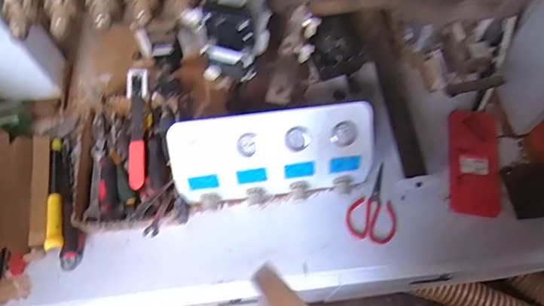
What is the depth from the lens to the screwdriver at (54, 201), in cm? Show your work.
Edges: (54, 138), (53, 248)
Actual size across the view ≈ 22.4 cm
Size in pixels = √((54 − 53)² + (248 − 138)²) = 110 px
Focal length ≈ 420 px
Depth = focal length × actual size / size in pixels = 420 × 22.4 / 110 = 85.5 cm
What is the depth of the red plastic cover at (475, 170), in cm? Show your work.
Edges: (473, 110), (476, 215)
Actual size across the view ≈ 23.4 cm
Size in pixels = √((476 − 473)² + (215 − 110)²) = 105 px
Depth = focal length × actual size / size in pixels = 420 × 23.4 / 105 = 93.6 cm
